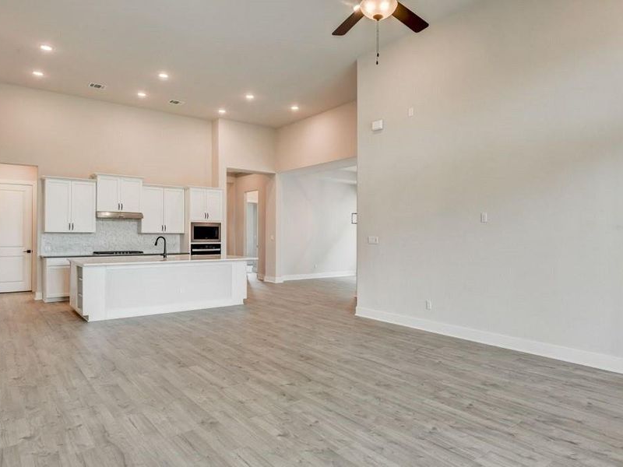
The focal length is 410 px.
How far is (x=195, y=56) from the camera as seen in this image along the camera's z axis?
625 centimetres

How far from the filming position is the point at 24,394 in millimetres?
3136

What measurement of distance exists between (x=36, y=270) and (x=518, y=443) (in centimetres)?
865

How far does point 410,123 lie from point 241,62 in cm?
290

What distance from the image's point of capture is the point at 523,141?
14.1 feet

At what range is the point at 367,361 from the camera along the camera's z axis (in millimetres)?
3965

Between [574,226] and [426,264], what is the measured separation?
1.75m

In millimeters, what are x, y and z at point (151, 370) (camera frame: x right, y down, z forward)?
(-1433, 1231, 3688)

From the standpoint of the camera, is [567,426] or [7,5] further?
[7,5]

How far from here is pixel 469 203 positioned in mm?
4796

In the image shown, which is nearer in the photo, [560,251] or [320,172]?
[560,251]

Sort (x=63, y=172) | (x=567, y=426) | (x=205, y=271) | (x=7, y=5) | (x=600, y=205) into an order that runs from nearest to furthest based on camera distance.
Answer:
1. (x=567, y=426)
2. (x=600, y=205)
3. (x=7, y=5)
4. (x=205, y=271)
5. (x=63, y=172)

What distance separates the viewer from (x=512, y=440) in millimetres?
2461

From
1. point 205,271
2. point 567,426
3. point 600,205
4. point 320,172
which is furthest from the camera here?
point 320,172

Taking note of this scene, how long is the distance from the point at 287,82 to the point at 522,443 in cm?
647

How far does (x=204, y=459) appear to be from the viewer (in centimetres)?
225

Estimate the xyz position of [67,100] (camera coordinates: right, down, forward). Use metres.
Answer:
(-4.70, -2.57, 7.94)

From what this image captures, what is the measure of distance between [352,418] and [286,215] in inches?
321

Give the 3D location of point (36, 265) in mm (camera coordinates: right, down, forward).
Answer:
(-5269, 618, 7896)

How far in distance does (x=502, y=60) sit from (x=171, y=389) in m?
4.66

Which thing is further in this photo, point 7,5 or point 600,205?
point 7,5

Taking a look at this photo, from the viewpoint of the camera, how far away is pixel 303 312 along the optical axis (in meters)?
6.44

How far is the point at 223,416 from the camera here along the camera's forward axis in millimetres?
2785
